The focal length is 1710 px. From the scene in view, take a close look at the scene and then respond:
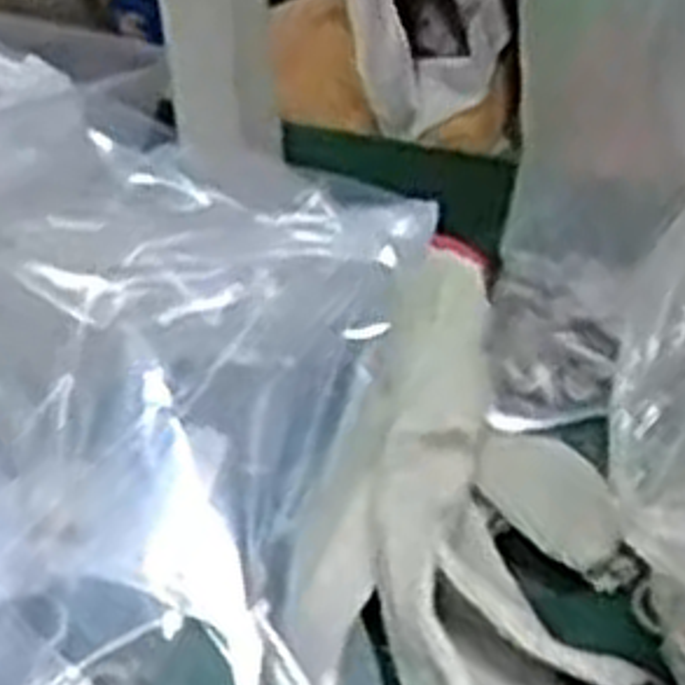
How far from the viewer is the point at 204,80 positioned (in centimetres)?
63.8

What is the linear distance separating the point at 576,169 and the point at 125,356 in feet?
0.557

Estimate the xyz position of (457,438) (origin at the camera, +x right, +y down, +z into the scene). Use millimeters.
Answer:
(37, 31, 552)

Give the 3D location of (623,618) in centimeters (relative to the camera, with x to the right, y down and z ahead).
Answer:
(9.0, 8.8, 54.1)

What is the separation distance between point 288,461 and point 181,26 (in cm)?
17.5

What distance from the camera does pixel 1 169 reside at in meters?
0.677

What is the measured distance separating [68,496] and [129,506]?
0.064 ft

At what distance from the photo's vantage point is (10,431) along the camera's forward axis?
21.77 inches

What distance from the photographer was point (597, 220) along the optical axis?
1.962ft

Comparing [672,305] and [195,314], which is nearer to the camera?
[672,305]

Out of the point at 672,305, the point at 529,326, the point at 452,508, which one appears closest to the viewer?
the point at 672,305

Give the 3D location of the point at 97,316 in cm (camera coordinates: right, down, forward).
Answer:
(-7.6, -0.8, 54.1)

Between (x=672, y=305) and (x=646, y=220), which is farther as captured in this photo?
(x=646, y=220)

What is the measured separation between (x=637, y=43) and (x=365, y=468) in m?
0.162

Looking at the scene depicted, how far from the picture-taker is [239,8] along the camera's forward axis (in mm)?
614

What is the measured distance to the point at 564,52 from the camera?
561 mm

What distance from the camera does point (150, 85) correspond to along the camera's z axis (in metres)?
0.703

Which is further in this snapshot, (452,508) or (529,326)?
(529,326)

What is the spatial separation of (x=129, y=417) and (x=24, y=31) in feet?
0.806

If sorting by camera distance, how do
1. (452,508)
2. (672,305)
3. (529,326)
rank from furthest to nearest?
(529,326) > (452,508) > (672,305)

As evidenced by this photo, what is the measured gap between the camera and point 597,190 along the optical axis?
1.936 ft

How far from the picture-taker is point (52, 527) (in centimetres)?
55.5

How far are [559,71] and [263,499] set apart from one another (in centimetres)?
17.3
